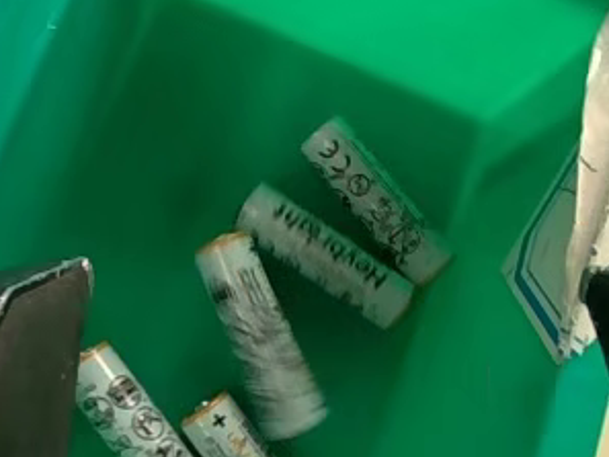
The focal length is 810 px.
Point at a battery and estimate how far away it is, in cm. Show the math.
Location: (290, 404)
Endpoints: (221, 235), (300, 433)
Apparent size = sqrt((300 - 221)^2 + (433 - 235)^2) = 213 px
Real size ≈ 5.0 cm
Depth = focal length * real size / apparent size = 810 * 5.0 / 213 = 19.0 cm
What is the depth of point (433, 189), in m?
0.218
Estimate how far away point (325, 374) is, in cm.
20.2
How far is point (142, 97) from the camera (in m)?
0.206
